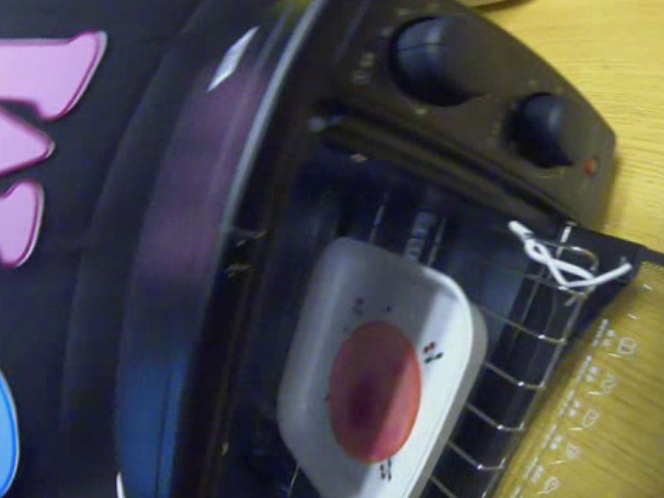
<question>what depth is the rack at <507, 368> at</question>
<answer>19.4 centimetres.</answer>
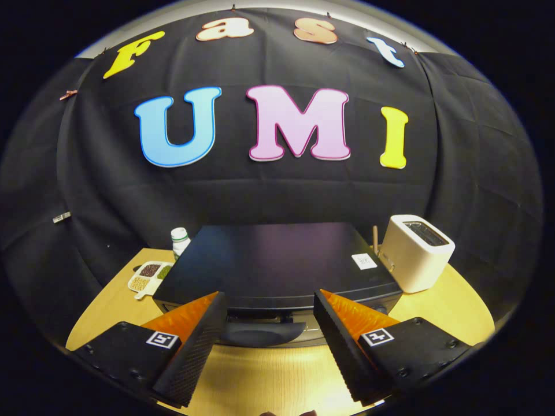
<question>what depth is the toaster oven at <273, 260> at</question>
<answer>27.3 centimetres.</answer>
